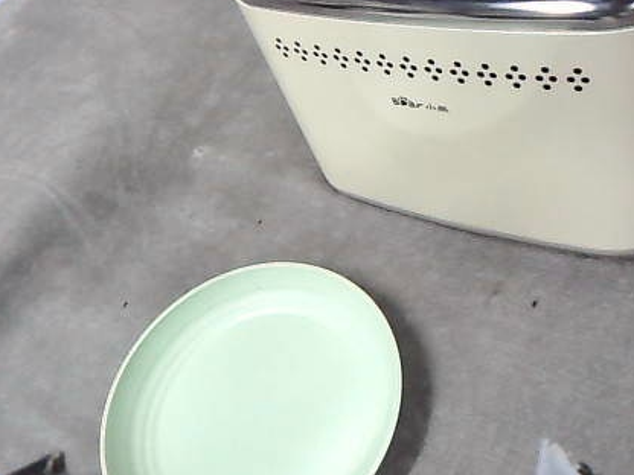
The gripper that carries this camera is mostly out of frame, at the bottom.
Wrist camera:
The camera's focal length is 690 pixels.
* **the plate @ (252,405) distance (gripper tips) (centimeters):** 30.8
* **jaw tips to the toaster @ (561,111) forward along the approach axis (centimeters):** 20.8
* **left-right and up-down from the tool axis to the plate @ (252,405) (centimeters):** left: 3.9 and down: 12.6
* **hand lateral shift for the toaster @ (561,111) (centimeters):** right: 11.1
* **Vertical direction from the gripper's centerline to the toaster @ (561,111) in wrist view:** up
